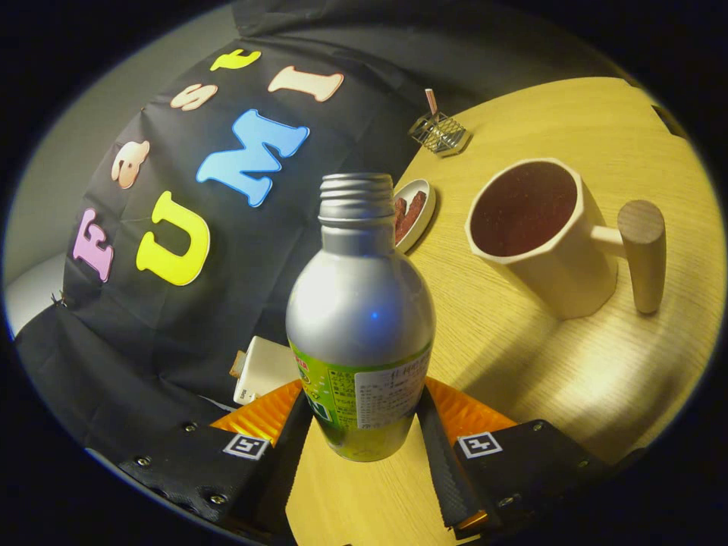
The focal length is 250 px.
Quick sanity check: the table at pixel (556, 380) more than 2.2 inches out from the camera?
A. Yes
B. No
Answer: A. Yes
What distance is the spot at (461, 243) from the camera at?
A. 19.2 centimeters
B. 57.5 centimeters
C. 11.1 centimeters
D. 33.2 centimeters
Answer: D. 33.2 centimeters
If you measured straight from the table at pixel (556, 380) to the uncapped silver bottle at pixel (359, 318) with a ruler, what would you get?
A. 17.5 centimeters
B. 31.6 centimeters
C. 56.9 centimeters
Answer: A. 17.5 centimeters
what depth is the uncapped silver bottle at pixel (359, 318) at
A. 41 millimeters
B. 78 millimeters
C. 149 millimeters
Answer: B. 78 millimeters
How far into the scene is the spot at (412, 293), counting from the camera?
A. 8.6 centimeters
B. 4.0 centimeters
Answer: A. 8.6 centimeters
